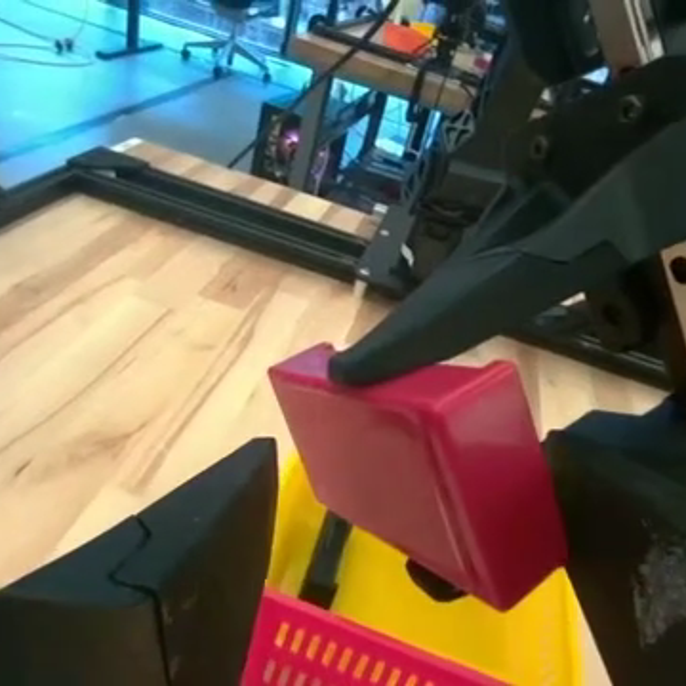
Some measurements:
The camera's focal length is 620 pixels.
(1) Determine whether the yellow tray at [515, 645] is positioned to the right of the gripper in the frame.
Solution: yep
(2) Still short of the yellow tray at [515, 645] after the jaws advance 11 centimeters straight ahead?
Solution: yep
